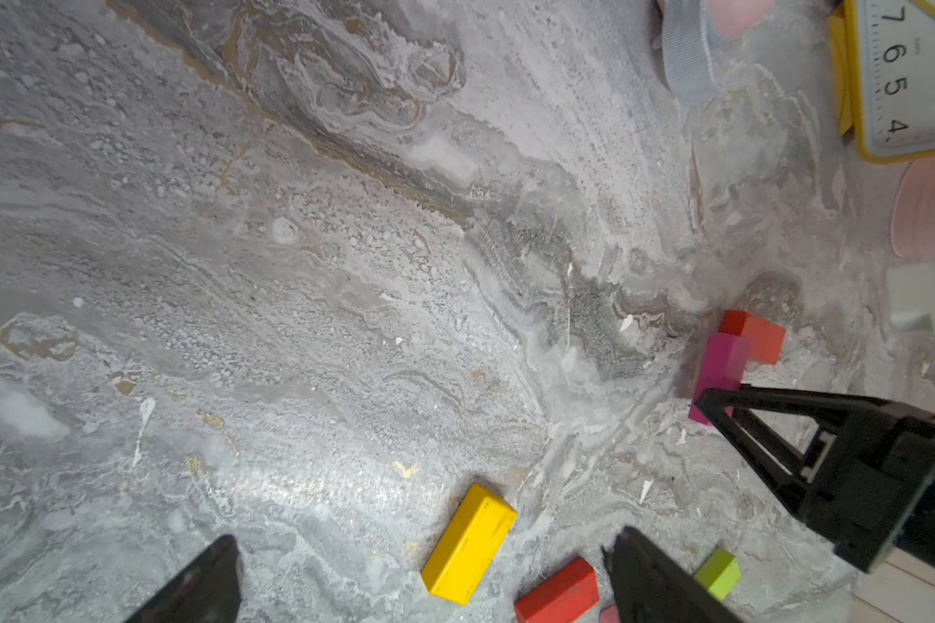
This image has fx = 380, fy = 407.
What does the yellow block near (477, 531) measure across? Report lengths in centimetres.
Around 3.2cm across.
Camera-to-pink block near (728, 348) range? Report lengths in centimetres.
I'd say 26.3cm.
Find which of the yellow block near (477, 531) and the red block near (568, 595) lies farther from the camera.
The red block is the more distant one.
